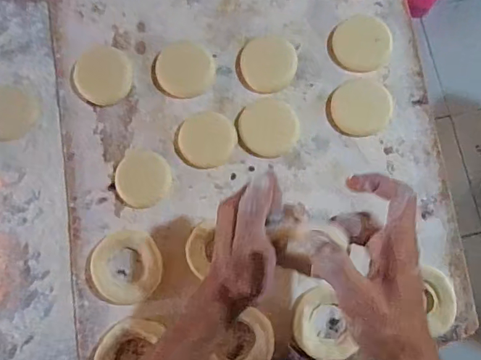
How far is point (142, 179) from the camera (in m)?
0.47
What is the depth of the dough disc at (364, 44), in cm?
50.3
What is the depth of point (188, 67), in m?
0.49
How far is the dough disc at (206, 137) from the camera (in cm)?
48.2
